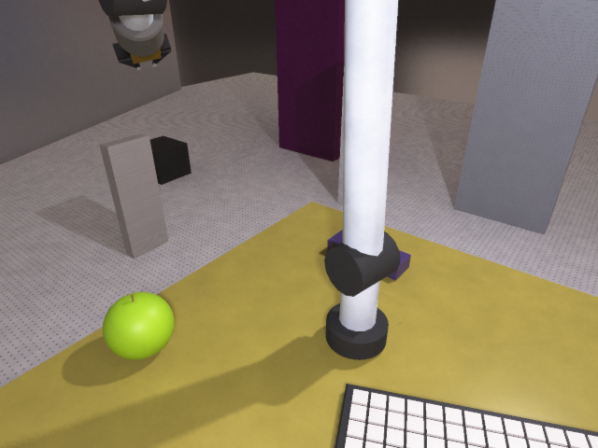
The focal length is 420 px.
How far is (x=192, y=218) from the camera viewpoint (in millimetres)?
2328

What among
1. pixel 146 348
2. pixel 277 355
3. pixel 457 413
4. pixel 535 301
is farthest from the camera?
pixel 535 301

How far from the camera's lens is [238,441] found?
419 mm

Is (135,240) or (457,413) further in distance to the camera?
(135,240)

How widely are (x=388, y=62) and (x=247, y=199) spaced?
2.211 metres

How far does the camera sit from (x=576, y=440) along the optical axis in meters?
0.401

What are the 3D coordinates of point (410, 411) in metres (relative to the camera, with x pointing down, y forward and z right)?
(0.193, 0.430, 0.115)

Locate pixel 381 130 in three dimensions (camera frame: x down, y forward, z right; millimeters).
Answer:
(-88, 392, 78)

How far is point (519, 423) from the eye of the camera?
417 mm

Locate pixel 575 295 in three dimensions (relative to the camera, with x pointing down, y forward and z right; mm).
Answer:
(106, 616, 408)

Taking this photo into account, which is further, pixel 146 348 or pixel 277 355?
pixel 277 355

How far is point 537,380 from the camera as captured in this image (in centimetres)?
48.3

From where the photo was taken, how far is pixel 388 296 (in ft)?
2.021

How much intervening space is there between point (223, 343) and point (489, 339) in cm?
34.3

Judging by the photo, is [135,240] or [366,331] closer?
[366,331]

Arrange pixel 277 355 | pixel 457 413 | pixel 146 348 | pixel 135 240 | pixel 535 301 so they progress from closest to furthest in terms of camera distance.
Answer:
1. pixel 457 413
2. pixel 146 348
3. pixel 277 355
4. pixel 535 301
5. pixel 135 240

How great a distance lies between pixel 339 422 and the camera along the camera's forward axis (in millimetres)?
424

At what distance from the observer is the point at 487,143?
2157 mm

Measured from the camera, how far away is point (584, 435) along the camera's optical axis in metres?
0.406

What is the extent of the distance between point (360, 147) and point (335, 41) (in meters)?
2.544

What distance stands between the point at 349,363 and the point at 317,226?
33.7cm

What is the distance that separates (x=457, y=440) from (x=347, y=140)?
309 mm

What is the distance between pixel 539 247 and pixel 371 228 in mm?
1966
